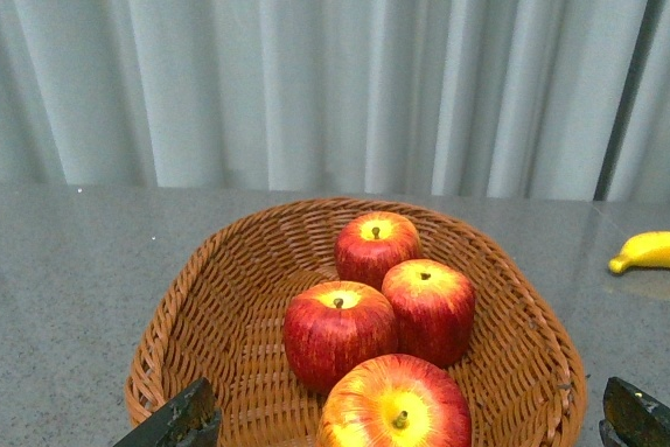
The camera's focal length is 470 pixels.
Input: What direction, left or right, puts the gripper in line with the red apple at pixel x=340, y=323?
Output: Left.
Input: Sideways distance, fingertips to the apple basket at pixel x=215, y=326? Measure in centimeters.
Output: Left 10.8cm.
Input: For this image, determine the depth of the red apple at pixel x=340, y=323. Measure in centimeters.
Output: 26.0cm.
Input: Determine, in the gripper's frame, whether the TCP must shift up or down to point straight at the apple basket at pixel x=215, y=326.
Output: Down.
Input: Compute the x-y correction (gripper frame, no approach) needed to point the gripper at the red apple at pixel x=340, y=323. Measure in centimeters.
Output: Left 1.9cm; down 7.9cm.
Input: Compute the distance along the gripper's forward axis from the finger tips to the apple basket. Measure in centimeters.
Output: 19.0cm.
